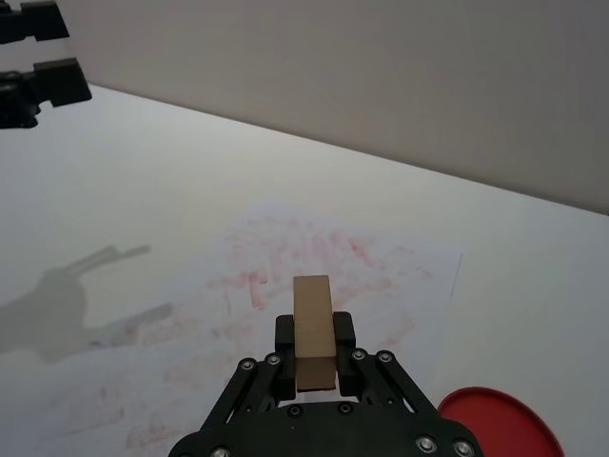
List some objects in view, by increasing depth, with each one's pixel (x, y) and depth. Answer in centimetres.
1. red plate: [502, 426]; 20.3 cm
2. white paper sheet: [138, 400]; 21.2 cm

